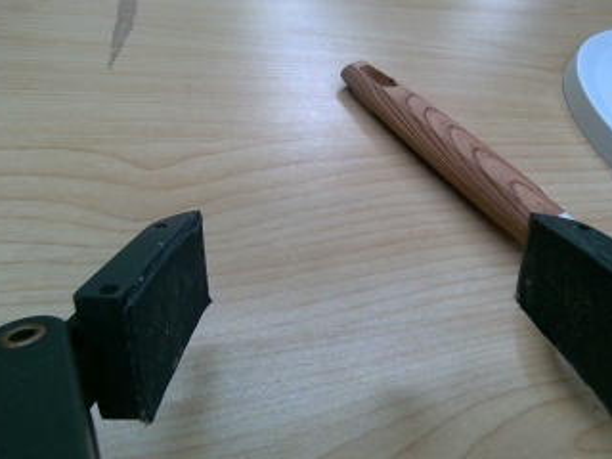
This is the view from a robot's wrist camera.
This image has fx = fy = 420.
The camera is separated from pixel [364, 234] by 15.5 cm.
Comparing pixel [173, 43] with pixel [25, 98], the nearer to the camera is pixel [25, 98].
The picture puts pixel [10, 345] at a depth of 6.4 cm.
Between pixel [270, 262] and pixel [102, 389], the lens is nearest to pixel [102, 389].
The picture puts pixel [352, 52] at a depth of 23.1 cm.
